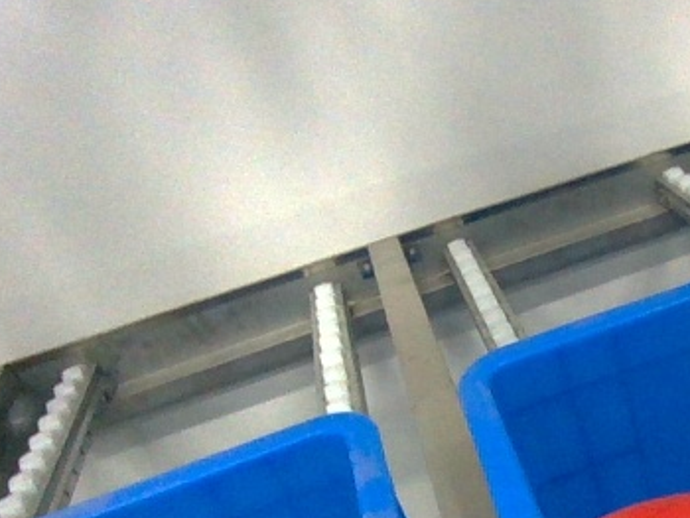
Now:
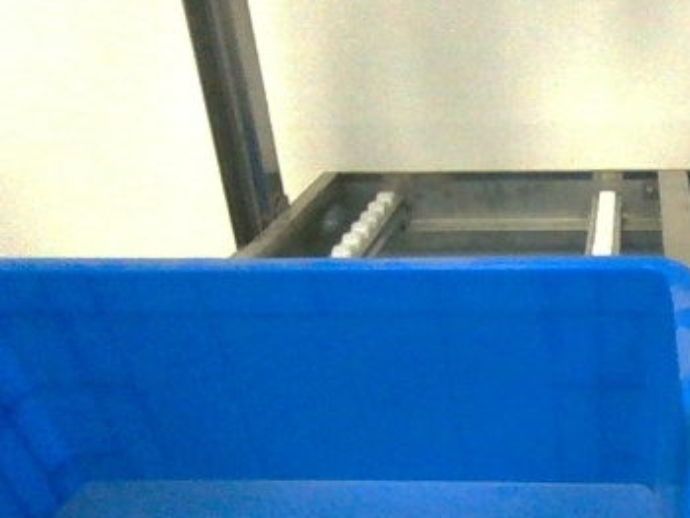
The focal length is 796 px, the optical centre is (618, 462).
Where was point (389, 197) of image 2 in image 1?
[78, 372]
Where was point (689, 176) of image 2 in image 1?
[401, 241]
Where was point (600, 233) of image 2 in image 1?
[324, 337]
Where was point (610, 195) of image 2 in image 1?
[326, 289]
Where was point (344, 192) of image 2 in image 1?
[20, 382]
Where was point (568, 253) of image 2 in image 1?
[305, 363]
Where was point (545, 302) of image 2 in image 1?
[220, 510]
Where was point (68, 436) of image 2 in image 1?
out of view
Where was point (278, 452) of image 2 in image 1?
out of view
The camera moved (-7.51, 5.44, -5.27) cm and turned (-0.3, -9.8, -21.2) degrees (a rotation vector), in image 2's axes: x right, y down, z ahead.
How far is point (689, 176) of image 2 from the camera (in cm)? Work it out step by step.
Match in image 1: (401, 241)
Lens distortion: small
Without the rotation = (401, 241) rotated by (0.3, 9.8, 21.2) degrees = (631, 204)
Shift in x = 631 - 689 = -58 px
Pixels from centre = 631 - 618 = 13 px
Depth = (focal length × move right - pixels from centre × move ahead) / shift = (796 × (-7.51) - 13 × (-5.27)) / (-58) = (-5977.96 - (-68.51)) / (-58) = -5909.45 / (-58) = 101.9 cm
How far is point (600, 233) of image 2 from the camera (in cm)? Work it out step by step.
Match in image 1: (324, 337)
Lens distortion: small
Without the rotation = (324, 337) rotated by (0.3, 9.8, 21.2) degrees = (530, 268)
Shift in x = 530 - 600 = -70 px
Pixels from centre = 530 - 618 = -88 px
Depth = (focal length × move right - pixels from centre × move ahead) / shift = (796 × (-7.51) - (-88) × (-5.27)) / (-70) = (-5977.96 - 463.76) / (-70) = -6441.72 / (-70) = 92.0 cm
